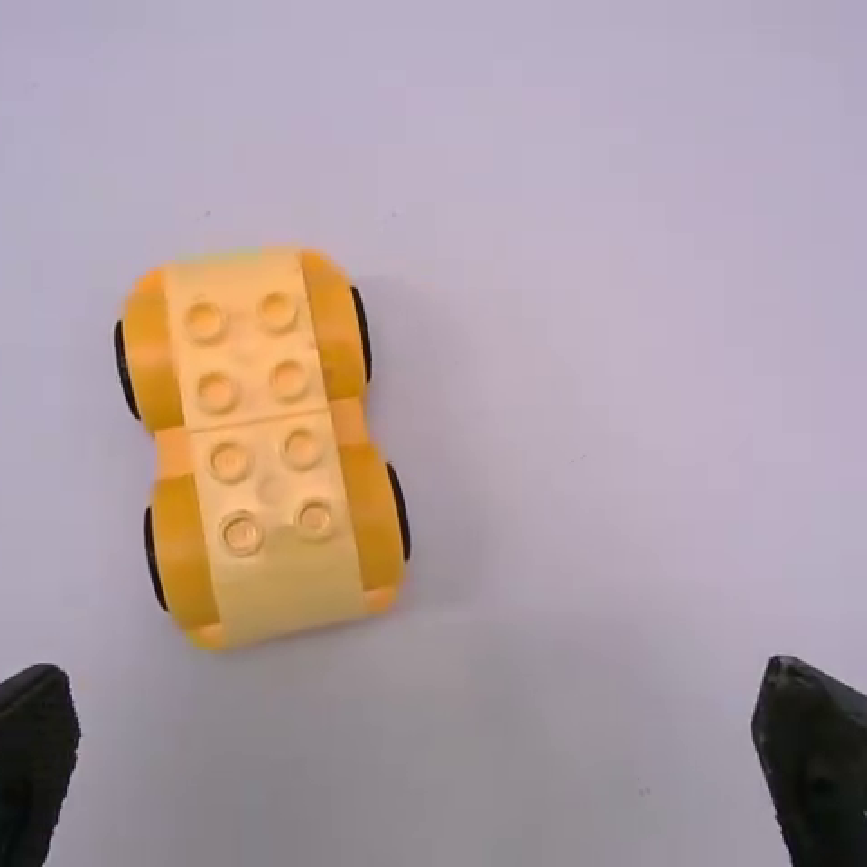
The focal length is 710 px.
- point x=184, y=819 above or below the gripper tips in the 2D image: below
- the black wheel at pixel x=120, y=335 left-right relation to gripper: left
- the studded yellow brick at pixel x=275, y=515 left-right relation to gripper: left
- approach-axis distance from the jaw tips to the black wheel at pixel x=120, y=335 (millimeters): 91
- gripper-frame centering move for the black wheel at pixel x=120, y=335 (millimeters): 69 left; 22 up
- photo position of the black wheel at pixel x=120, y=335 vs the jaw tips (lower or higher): higher
